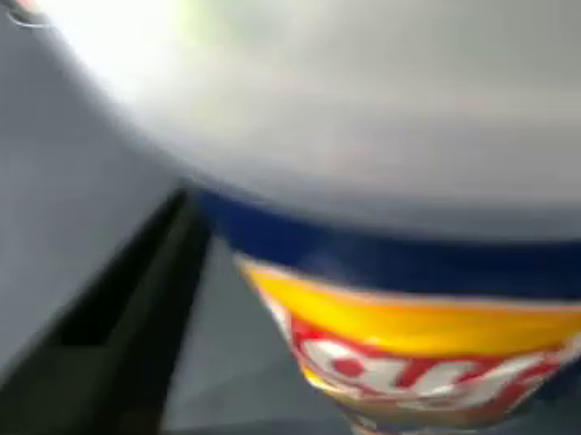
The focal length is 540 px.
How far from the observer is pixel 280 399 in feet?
0.705

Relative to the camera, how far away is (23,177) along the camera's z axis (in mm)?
300

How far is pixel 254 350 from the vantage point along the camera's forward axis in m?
0.227

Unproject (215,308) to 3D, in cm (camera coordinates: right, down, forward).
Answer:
(-3.1, 3.9, 24.1)

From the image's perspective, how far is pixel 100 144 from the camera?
0.303 meters

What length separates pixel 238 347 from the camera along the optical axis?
0.230 meters

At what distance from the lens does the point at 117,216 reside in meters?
0.276

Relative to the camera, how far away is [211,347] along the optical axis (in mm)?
232

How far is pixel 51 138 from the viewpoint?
12.23 inches

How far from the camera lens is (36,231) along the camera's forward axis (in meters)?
0.280
